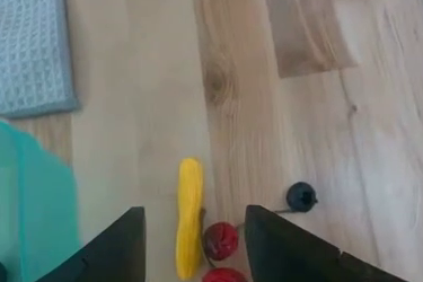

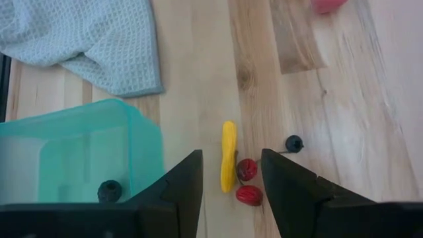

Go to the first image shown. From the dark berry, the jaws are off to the left as seen in the photo.
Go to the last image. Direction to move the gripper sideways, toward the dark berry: right.
